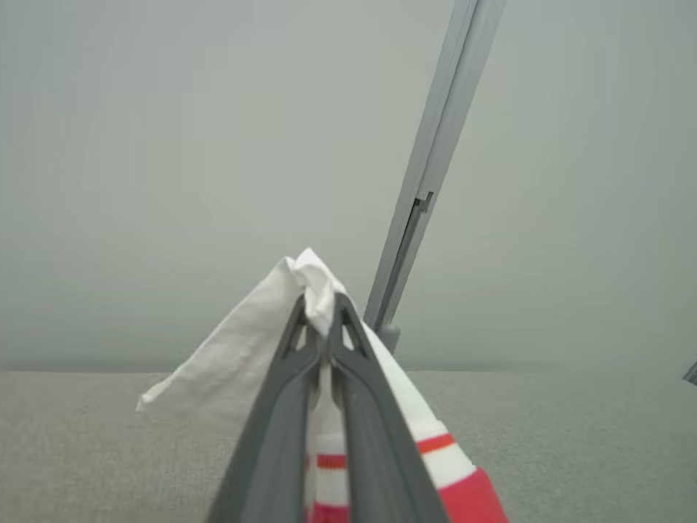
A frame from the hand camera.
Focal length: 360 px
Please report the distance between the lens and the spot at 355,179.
16.0 in

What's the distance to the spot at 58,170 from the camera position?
11.9 in

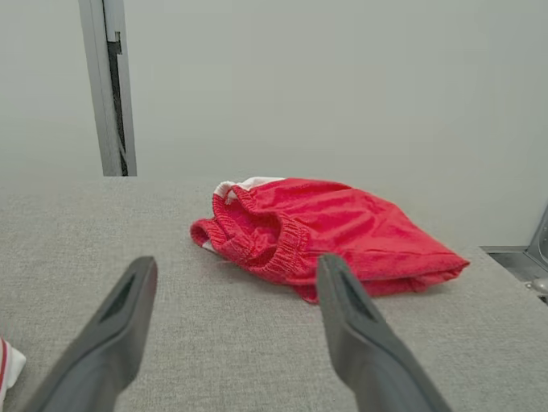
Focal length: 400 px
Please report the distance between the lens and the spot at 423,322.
11.6 in

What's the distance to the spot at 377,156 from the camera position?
28.2 in

